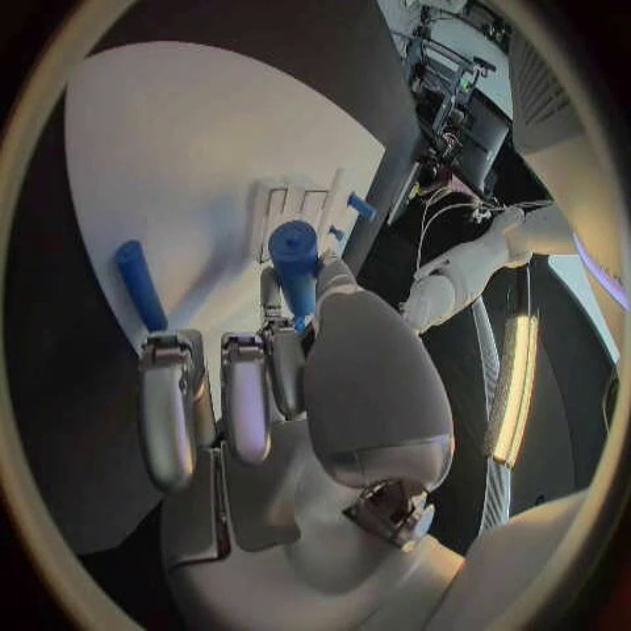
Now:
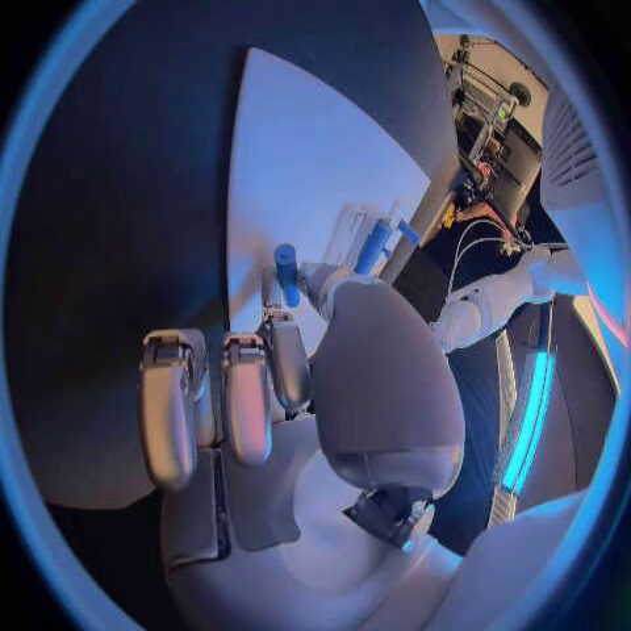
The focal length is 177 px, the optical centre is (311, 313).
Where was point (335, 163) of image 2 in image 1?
[224, 132]
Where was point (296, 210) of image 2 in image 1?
[178, 208]
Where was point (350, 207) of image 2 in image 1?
[267, 185]
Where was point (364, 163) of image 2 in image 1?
[276, 126]
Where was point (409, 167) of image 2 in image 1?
[352, 130]
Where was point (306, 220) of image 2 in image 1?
[199, 215]
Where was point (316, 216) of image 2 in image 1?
[212, 207]
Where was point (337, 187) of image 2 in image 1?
[236, 163]
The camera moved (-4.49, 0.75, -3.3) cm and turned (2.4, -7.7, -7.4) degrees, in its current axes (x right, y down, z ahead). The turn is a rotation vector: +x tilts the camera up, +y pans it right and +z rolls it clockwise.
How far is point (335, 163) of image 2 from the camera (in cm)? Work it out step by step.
Same point in image 1: (224, 132)
Lens distortion: too large to triangulate
Depth by eye: about 11.1 cm
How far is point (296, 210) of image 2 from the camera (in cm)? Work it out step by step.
Same point in image 1: (178, 208)
Lens distortion: too large to triangulate
Depth by eye: about 11.7 cm
